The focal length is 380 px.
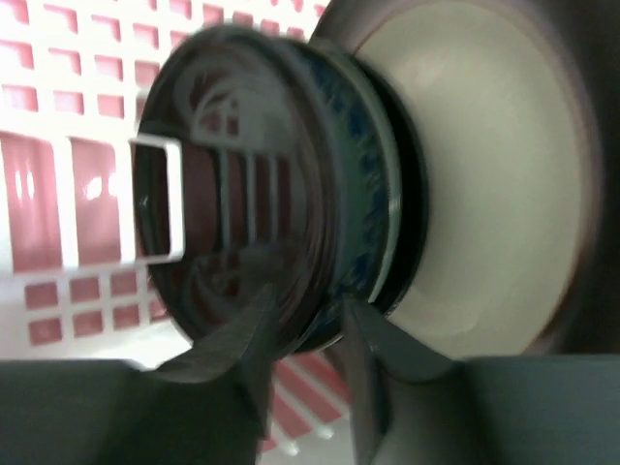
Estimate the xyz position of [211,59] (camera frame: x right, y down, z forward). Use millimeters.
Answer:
(-44, -74, 158)

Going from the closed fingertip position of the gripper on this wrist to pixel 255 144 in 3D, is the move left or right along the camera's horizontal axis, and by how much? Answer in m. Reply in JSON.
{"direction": "left", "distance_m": 0.023}

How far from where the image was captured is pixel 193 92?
173 mm

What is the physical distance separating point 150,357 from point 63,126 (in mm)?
141

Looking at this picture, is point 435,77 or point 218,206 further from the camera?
point 218,206

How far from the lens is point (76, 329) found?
0.210 meters

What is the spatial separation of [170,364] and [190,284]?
0.123m

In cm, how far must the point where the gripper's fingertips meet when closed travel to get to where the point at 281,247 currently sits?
2.1

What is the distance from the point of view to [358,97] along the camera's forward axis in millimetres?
138

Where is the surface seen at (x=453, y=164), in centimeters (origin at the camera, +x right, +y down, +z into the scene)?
(5.6, -3.0, 15.7)

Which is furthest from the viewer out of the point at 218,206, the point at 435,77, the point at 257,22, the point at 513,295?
the point at 257,22

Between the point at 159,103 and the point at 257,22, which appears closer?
the point at 159,103

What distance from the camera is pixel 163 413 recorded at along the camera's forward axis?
4.3 cm

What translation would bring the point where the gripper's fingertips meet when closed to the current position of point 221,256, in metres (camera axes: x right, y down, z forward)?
(-0.043, -0.013, 0.032)

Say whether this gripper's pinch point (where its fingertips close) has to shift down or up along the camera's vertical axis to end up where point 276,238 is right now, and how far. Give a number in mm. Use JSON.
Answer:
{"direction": "up", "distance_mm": 21}

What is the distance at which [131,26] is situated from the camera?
0.206 meters

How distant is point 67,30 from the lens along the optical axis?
19.0 centimetres

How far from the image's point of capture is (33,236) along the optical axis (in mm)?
158

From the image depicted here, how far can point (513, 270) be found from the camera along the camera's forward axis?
13.8cm

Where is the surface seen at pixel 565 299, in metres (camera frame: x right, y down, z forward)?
(0.077, 0.019, 0.117)

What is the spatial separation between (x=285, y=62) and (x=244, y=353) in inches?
3.92

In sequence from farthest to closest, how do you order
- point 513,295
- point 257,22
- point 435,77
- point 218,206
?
1. point 257,22
2. point 218,206
3. point 435,77
4. point 513,295

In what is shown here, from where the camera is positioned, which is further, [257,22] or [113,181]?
[257,22]

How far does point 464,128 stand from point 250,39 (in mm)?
90

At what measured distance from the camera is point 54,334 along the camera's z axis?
0.671 feet

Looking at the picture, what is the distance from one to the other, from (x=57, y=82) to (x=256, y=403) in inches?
7.68

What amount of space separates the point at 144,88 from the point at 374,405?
0.699ft
